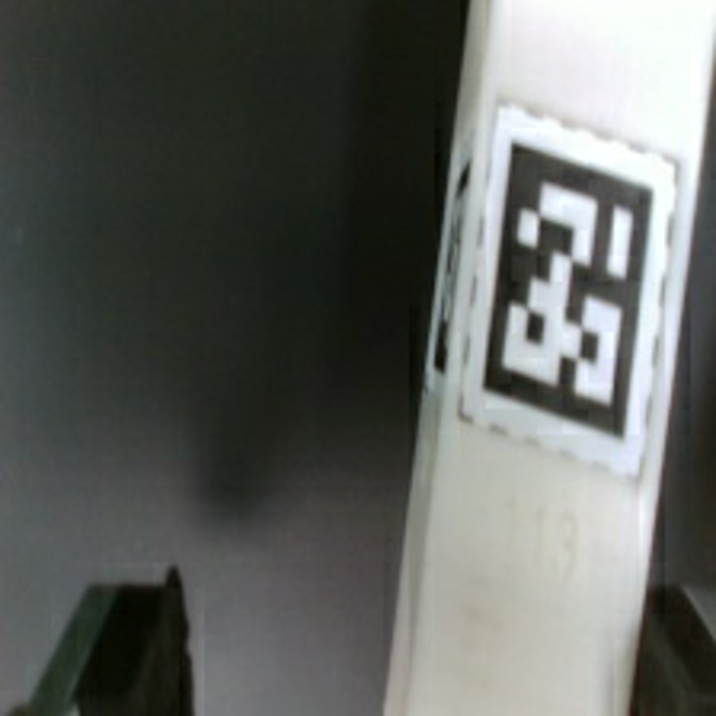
range to the spot at pixel [23, 215] - 4.1 inches
distance from camera to the spot at pixel [36, 401] - 4.1 inches
the spot at pixel [282, 656] distance from lens - 4.1 inches
